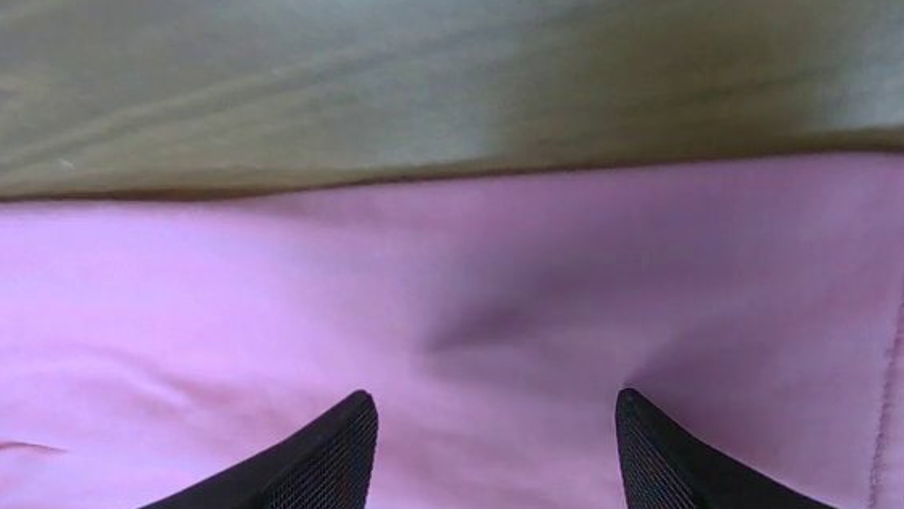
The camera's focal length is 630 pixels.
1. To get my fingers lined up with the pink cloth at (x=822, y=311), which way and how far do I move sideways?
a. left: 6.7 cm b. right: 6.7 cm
b
